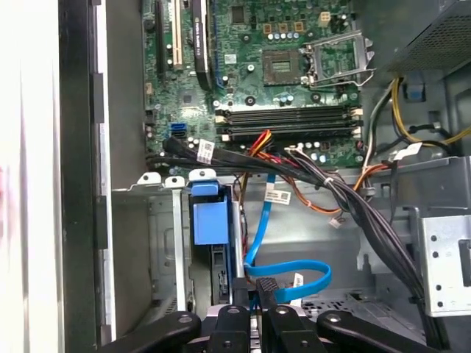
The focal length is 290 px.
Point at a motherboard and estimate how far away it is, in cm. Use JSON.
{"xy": [236, 69], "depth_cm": 33.4}
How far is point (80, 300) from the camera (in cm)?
16.4
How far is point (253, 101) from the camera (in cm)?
33.1
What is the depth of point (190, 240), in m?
0.19
